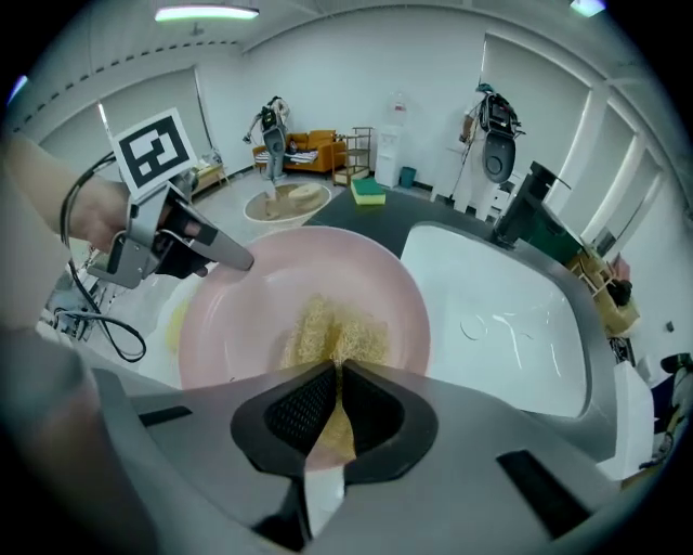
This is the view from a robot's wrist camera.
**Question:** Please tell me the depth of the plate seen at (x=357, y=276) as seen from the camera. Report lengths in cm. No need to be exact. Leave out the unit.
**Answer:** 17

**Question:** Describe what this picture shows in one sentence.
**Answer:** A wide fisheye view from a gripper shows its black-tipped jaws over a pink round dish holding pale yellow scrubber-like material, beside a white sink-like basin, with another gripper held by a hand on the left and people in the room behind.

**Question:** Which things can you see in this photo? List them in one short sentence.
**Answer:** There are two grippers, a pink dish, a white basin, a yellow and green sponge, a black faucet-like fixture, an orange sofa, a water dispenser and two people wearing backpack-like gear.

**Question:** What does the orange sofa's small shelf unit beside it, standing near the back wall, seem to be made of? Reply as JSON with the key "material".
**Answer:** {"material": "wood"}

